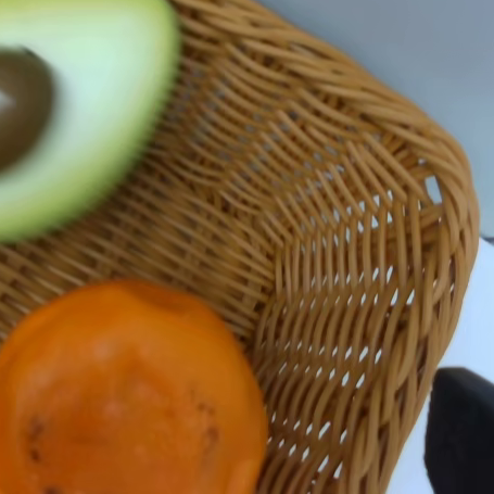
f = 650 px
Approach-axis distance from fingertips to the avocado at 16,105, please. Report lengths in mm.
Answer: 64
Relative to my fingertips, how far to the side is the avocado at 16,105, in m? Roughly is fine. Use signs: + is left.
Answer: 0.04
